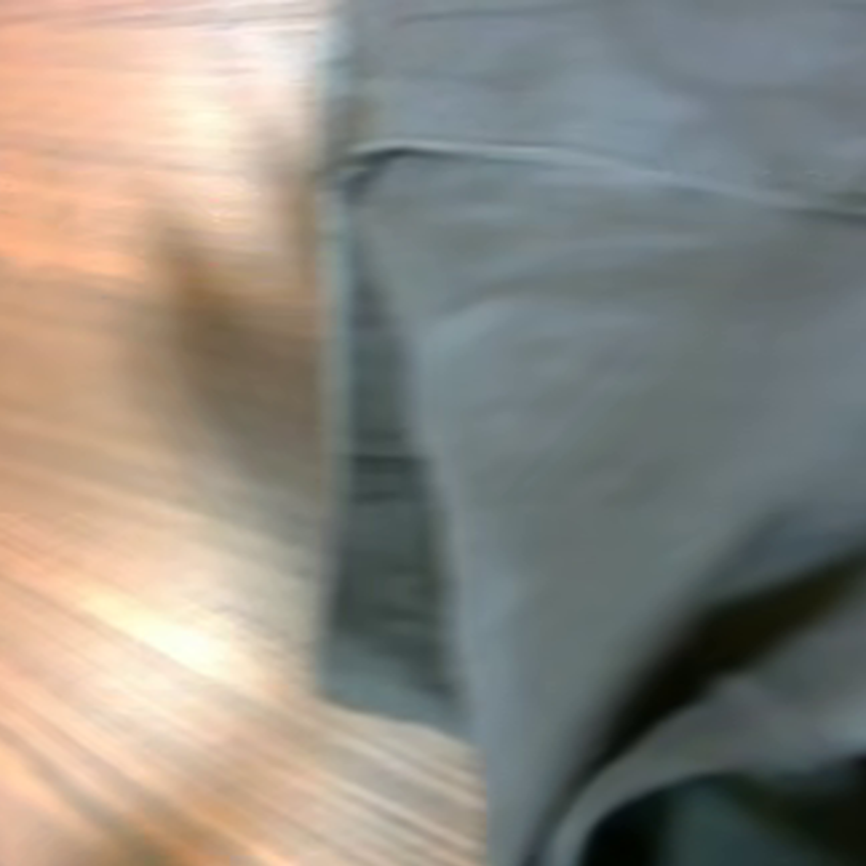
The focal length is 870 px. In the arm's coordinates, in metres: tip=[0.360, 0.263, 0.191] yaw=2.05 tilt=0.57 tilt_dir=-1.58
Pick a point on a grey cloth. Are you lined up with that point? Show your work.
Grey cloth: pixel (752, 236)
Going straight down, the gripper lands at: (633, 498)
Error right in the picture ≈ 0.028 m
Error up in the picture ≈ 0.076 m
Picture right, in the arm's axes = (cos(yaw), sin(yaw)) = (cos(2.05), sin(2.05)) = (-0.461, 0.887)
Picture up, in the arm's axes = (-sin(yaw), cos(yaw)) = (-0.887, -0.461)
Move = error right × picture right + error up × picture up = 0.028 × (-0.461, 0.887) + 0.076 × (-0.887, -0.461) = (-0.080, -0.010) m
New position = tip + move = (0.360, 0.263) + (-0.080, -0.010) = (0.280, 0.253) m
Length of the move = √((-0.080)² + (-0.010)²) = 0.081 m
Lined up (within 0.02 m)? 0.081 ≥ 0.02, so no
